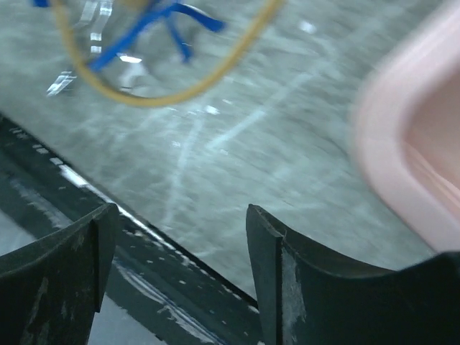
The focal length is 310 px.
### How far forward of the tool tip is the tan rubber hose at (136, 100), along the tool axis?
Options: 0.16m | 0.22m | 0.11m
0.16m

### Would the gripper have to move left or right to meet the tan rubber hose at (136, 100)?
Options: right | left
left

